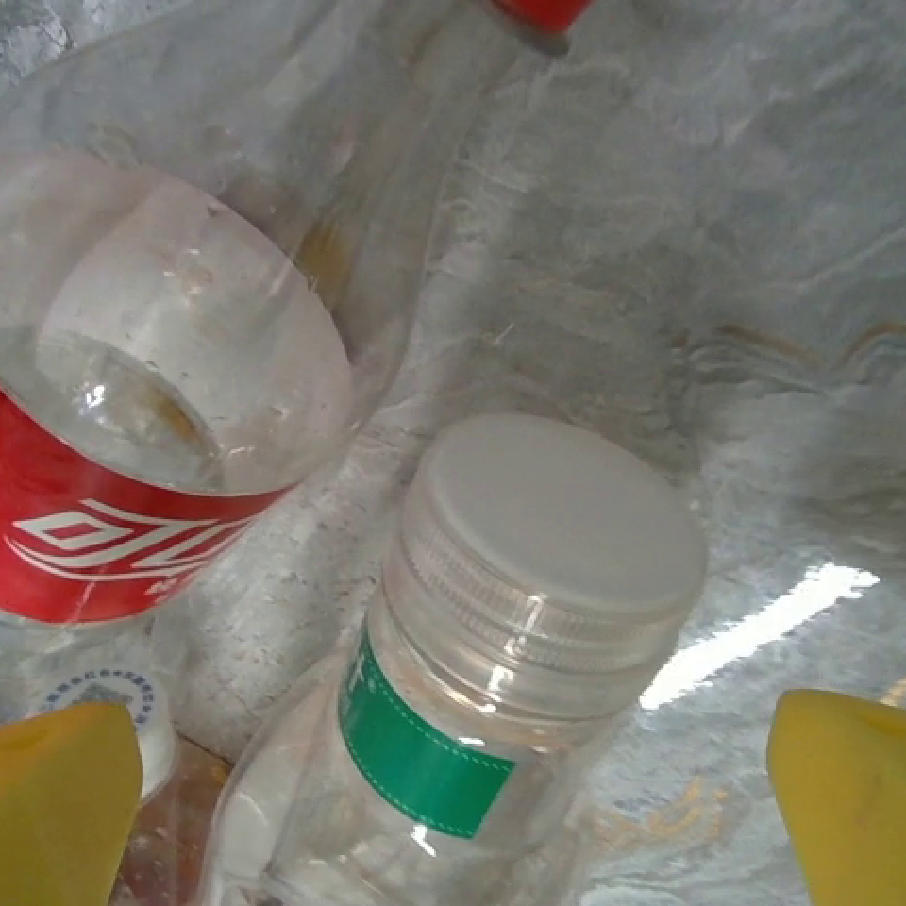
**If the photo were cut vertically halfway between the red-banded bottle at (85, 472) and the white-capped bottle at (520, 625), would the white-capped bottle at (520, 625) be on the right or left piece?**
Right

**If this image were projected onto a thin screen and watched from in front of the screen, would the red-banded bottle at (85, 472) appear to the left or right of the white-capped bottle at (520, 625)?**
Left

